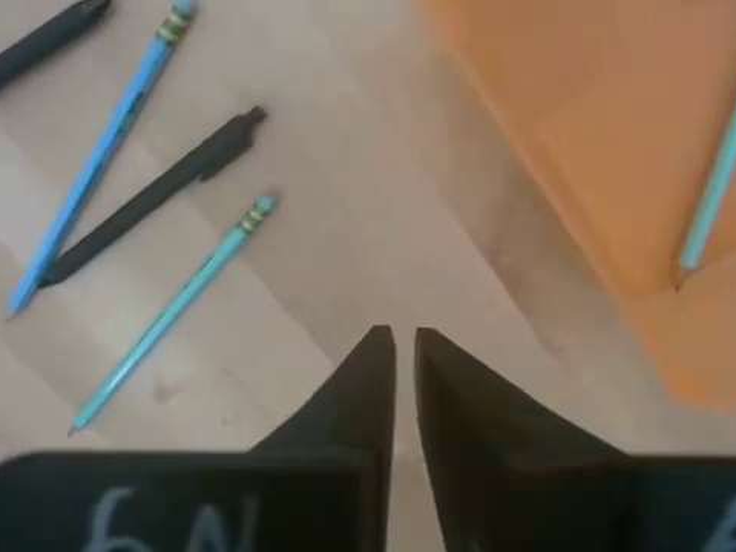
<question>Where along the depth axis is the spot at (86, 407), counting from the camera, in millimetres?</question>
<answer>272 mm</answer>
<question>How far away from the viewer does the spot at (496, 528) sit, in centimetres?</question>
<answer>6.5 cm</answer>
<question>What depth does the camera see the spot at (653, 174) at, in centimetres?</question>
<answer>20.6 cm</answer>
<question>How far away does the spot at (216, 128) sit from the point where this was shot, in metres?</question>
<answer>0.212 m</answer>
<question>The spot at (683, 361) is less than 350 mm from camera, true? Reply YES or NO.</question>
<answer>YES</answer>
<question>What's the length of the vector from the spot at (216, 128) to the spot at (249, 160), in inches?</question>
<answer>0.7 in</answer>
